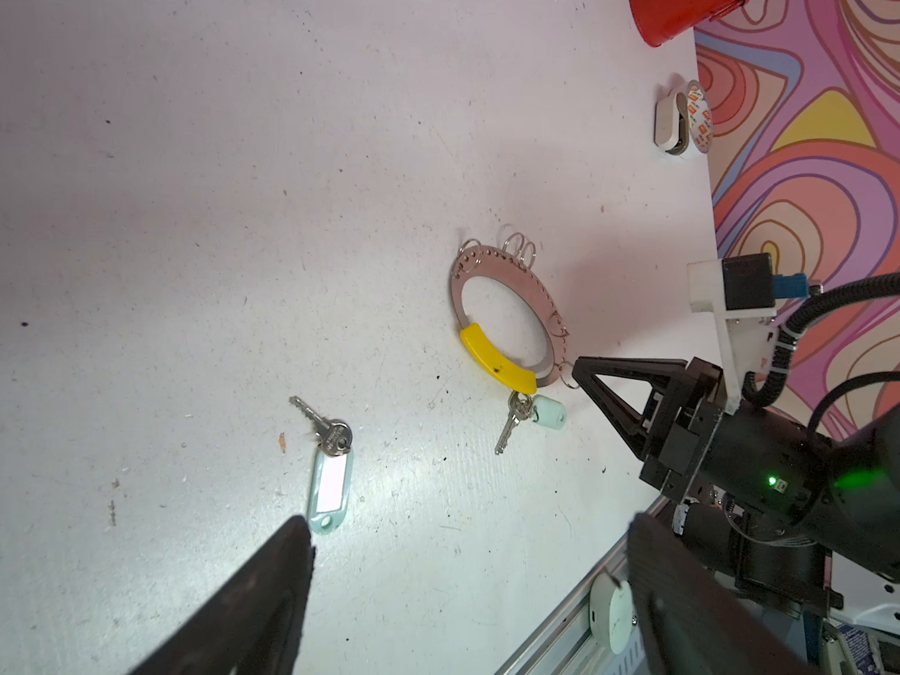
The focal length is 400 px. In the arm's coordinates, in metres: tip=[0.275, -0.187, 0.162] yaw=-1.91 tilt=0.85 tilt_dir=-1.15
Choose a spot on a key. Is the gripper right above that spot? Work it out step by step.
Key: at (520, 402)
Spot straight below the gripper: (280, 436)
Offset right in the picture ~ 0.183 m
Offset up in the picture ~ 0.002 m
Picture right, in the arm's axes = (cos(yaw), sin(yaw)) = (cos(-1.91), sin(-1.91)) = (-0.333, -0.943)
Picture up, in the arm's axes = (-sin(yaw), cos(yaw)) = (0.943, -0.333)
Move = offset right * picture right + offset up * picture up = 0.183 * (-0.333, -0.943) + 0.002 * (0.943, -0.333) = (-0.059, -0.173) m
New position = tip + move = (0.275, -0.187) + (-0.059, -0.173) = (0.216, -0.360) m
Length of the move = sqrt((-0.059)**2 + (-0.173)**2) = 0.183 m
Lined up (within 0.02 m)? 0.183 >= 0.02, so no
